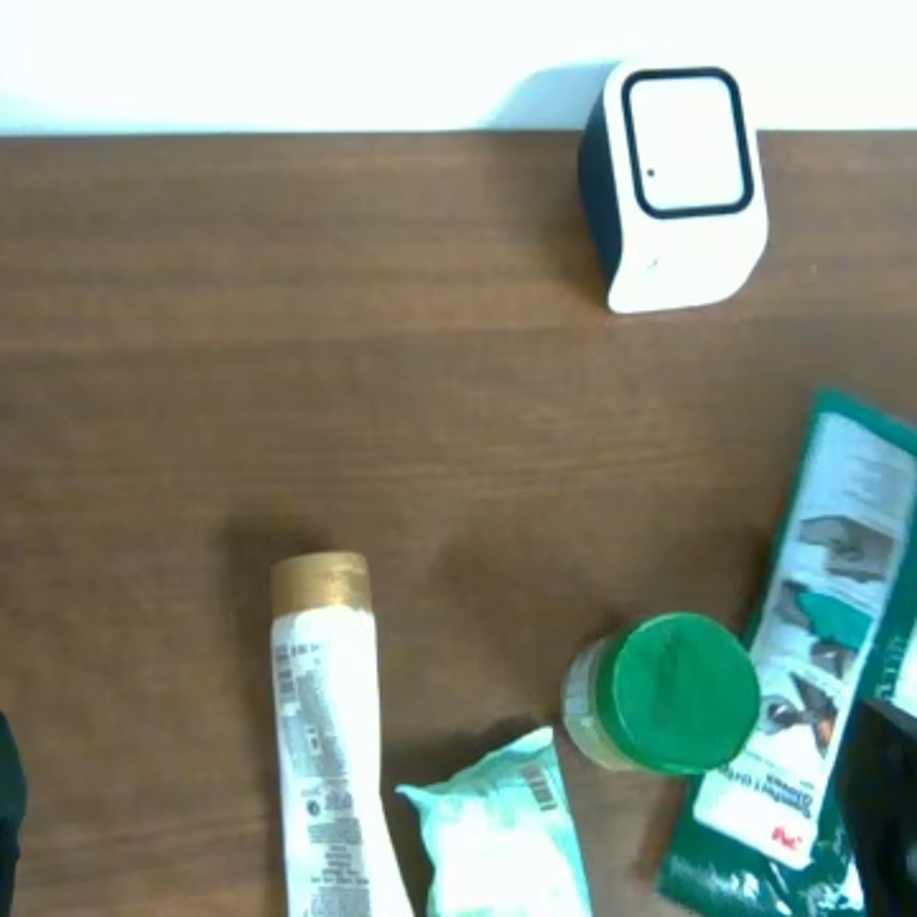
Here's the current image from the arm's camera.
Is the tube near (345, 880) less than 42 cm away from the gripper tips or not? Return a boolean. True
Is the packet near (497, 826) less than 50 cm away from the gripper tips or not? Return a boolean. True
